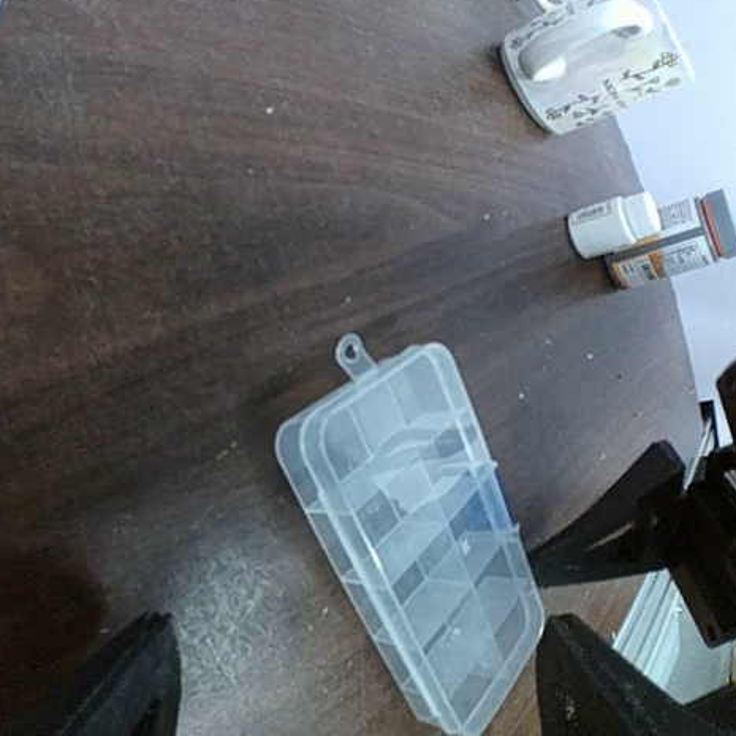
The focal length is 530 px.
How far does the small white bottle at (613, 225) sit to either side of the jaws?
16 centimeters right
tell me up or down in the wrist image to point at the small white bottle at (613, 225)
up
From the tips of the fingers, how far forward along the approach axis is the small white bottle at (613, 225)?
roughly 26 centimeters
